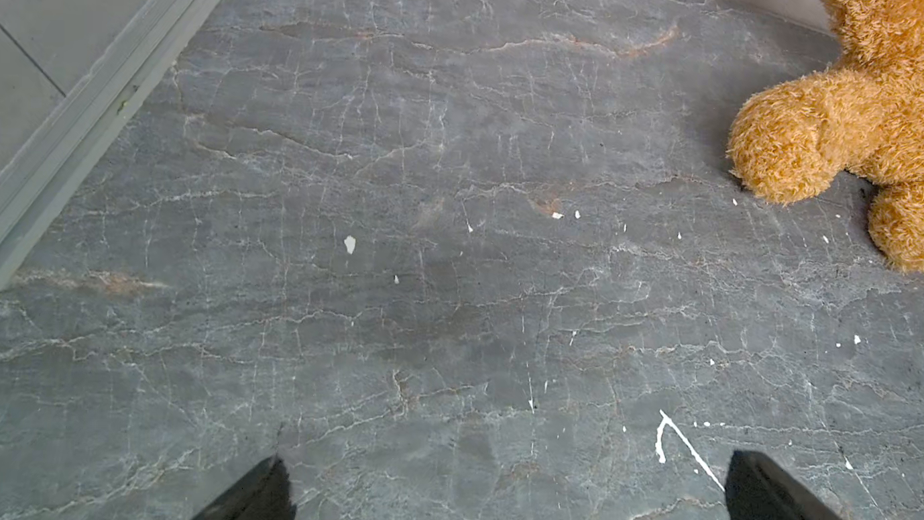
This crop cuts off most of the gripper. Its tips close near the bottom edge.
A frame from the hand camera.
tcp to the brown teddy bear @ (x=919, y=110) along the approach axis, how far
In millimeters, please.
243 mm.
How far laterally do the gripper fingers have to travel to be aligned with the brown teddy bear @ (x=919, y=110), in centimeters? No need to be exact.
Right 27 cm.
